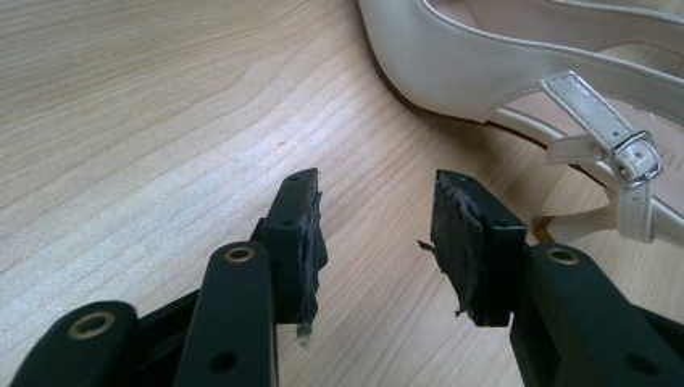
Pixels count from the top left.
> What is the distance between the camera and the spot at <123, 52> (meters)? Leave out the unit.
0.133
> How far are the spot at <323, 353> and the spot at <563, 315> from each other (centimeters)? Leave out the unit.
8.5
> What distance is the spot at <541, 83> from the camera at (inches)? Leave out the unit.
4.4
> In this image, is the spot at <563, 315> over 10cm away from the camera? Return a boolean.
False
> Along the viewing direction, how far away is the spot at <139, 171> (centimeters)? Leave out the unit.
12.0
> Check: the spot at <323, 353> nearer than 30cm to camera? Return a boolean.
True
